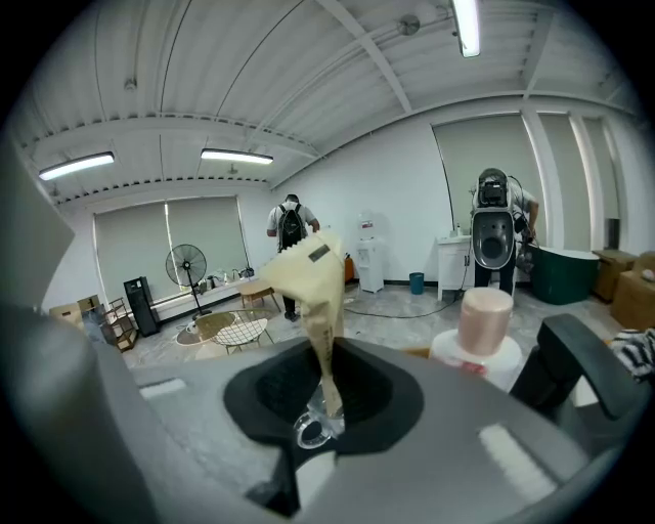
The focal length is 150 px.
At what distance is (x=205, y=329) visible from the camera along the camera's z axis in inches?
43.68

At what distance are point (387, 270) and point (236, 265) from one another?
360.5 cm

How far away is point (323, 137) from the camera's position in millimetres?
2481

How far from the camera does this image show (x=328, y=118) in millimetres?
1933

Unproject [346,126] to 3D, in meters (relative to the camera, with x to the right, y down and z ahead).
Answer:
(0.318, -2.400, 2.200)

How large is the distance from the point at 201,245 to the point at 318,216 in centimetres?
286.0

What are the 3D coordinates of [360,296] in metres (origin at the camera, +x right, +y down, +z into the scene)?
(0.520, 0.547, 2.421)

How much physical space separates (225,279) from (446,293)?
4.444 meters

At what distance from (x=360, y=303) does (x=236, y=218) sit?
12.120 ft

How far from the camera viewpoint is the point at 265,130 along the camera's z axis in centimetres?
193.3

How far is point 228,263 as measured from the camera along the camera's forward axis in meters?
3.539

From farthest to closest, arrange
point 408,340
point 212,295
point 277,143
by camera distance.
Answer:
1. point 212,295
2. point 277,143
3. point 408,340

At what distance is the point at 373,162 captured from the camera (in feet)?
7.771

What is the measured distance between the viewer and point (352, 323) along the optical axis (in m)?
1.724

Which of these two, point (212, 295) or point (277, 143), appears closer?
point (277, 143)

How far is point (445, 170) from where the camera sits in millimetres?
1791

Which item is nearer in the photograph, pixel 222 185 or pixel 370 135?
pixel 370 135

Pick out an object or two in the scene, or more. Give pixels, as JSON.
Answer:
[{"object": "pink cap", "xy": [480, 325]}]
